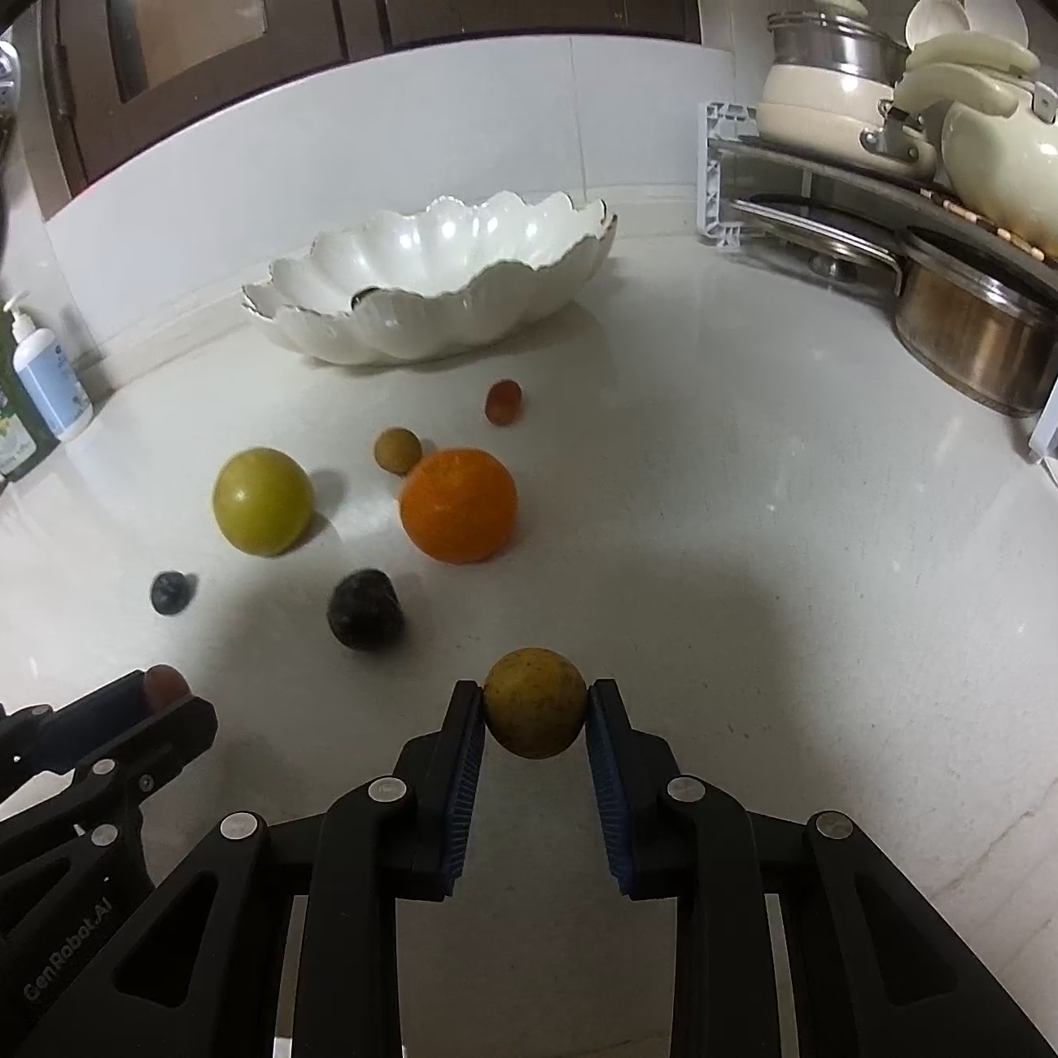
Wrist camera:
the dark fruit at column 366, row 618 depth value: 0.161 metres
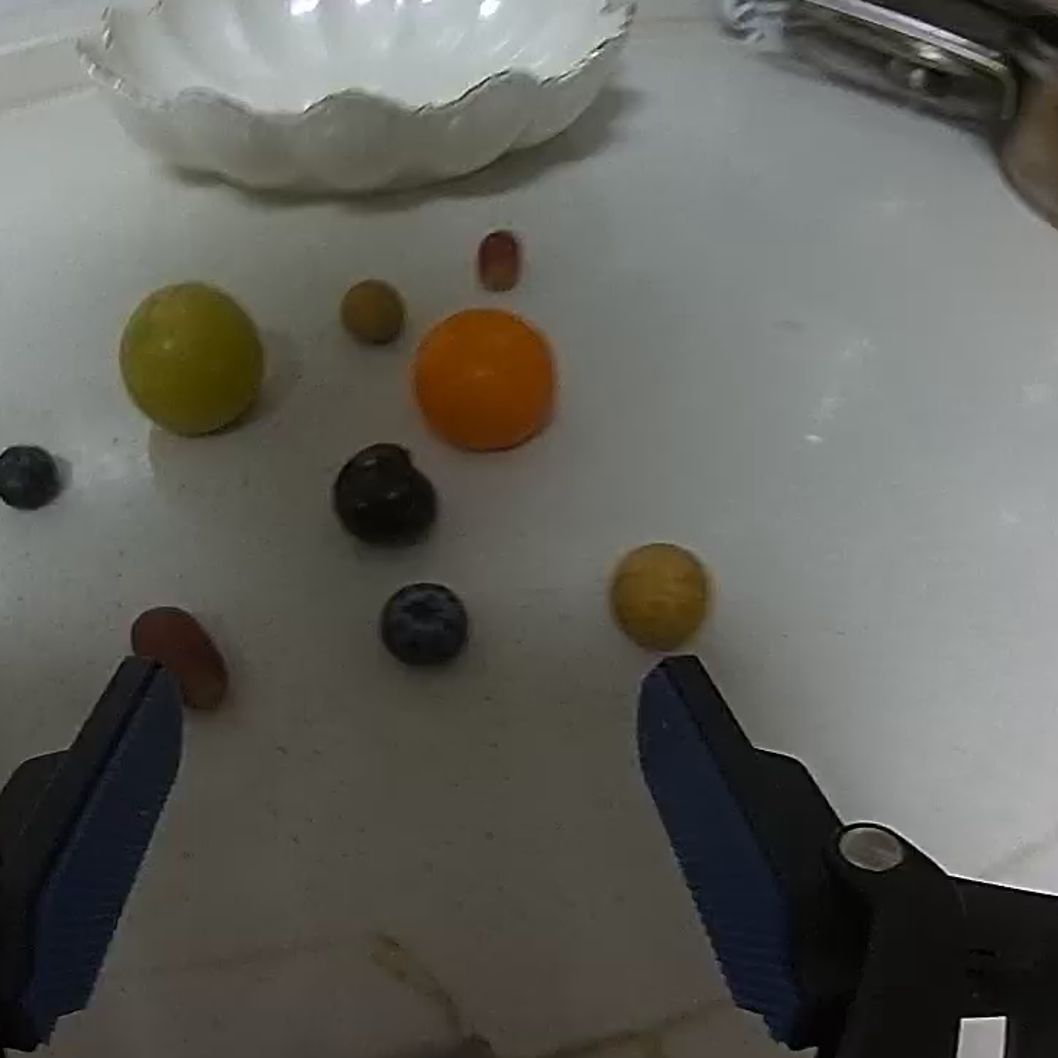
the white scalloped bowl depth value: 0.329 metres
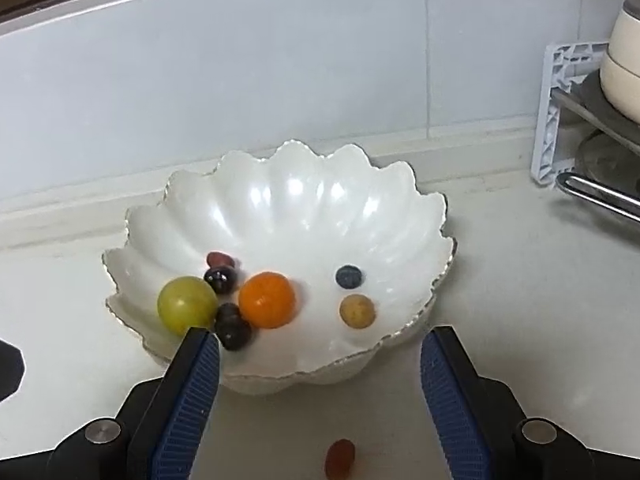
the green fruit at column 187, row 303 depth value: 0.355 metres
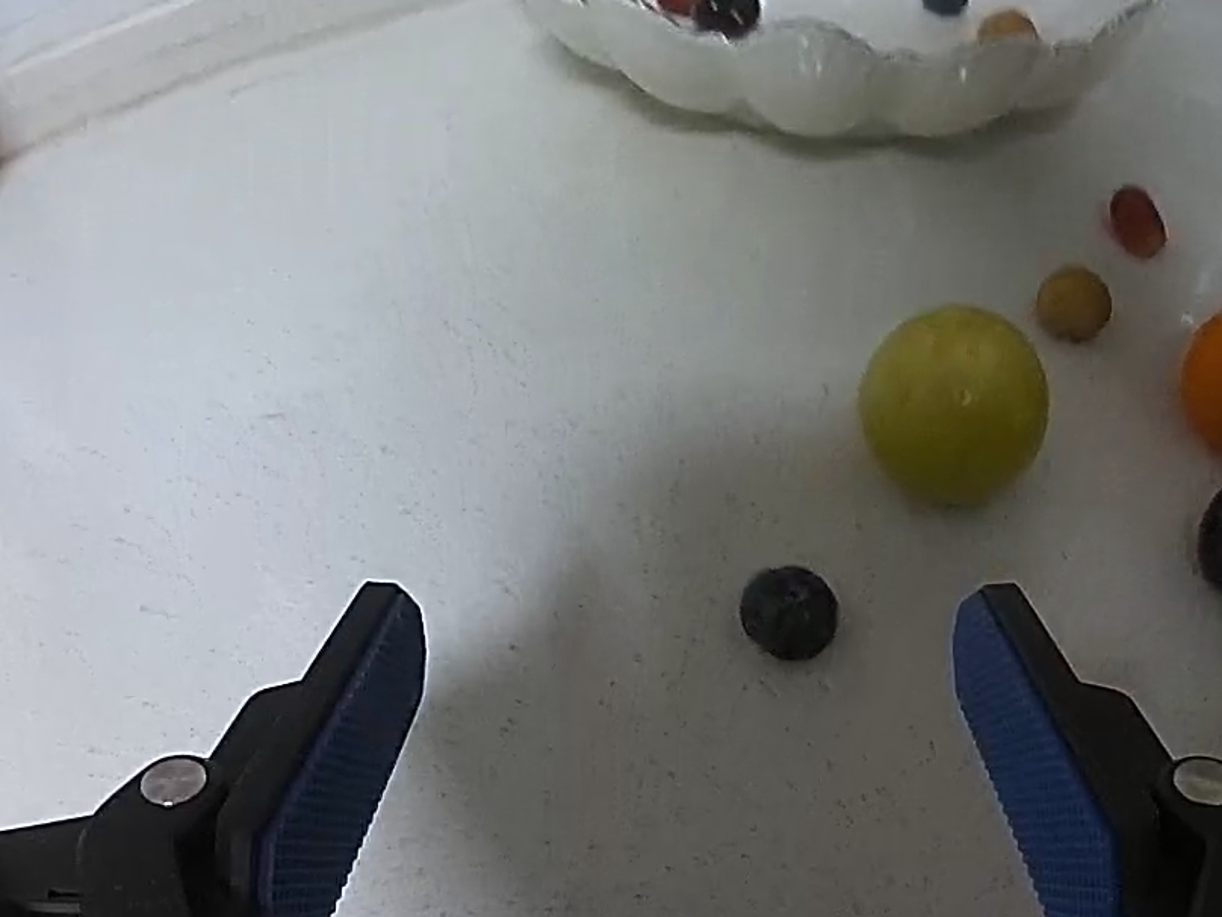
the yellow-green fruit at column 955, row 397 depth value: 0.209 metres
